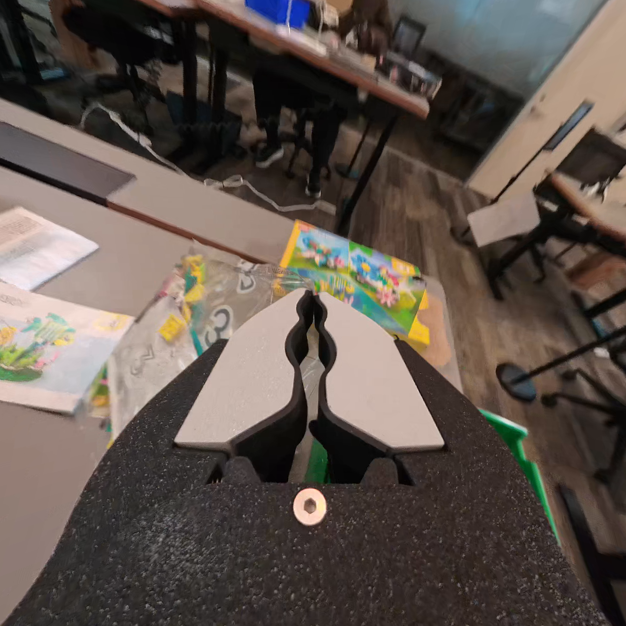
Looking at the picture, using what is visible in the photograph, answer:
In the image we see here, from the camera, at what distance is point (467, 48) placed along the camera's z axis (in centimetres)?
271.2

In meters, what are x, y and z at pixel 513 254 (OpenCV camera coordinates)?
(1.506, -0.443, 2.081)

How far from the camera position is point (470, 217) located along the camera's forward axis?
2330 millimetres

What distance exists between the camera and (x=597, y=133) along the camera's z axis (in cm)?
214.1

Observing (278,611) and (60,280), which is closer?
(278,611)

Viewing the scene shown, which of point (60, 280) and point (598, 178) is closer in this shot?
point (60, 280)

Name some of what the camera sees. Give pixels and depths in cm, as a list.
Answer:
- glossy cardboard box (354,292): 45.0 cm

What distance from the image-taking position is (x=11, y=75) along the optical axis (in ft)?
5.642

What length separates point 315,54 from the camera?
3.967 feet

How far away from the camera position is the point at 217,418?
0.069m

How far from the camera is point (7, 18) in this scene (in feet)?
5.146

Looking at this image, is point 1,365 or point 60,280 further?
point 60,280

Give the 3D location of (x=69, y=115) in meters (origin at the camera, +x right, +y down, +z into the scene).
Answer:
(-1.478, -1.196, 1.692)

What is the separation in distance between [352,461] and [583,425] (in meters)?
2.245

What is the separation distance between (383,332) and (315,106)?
1633 millimetres

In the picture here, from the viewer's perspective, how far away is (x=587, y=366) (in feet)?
6.473

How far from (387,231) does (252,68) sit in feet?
8.799

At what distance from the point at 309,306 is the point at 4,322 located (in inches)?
15.79
